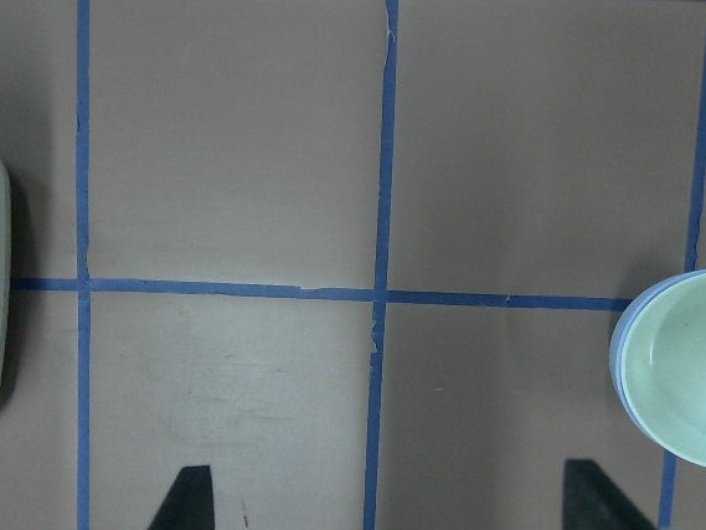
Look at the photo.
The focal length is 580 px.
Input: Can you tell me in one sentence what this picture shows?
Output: A robot gripper's dark fingertips show at the bottom of a view of a greyish surface marked with a grid of blue lines, with a round pale green and blue bowl-like item at the right and part of a pale object at the left edge.
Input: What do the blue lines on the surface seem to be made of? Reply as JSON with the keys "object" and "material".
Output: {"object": "blue lines", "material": "adhesive tape"}
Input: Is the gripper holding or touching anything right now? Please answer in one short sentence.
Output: The gripper isn't holding anything.
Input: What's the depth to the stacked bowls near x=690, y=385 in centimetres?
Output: 45.3
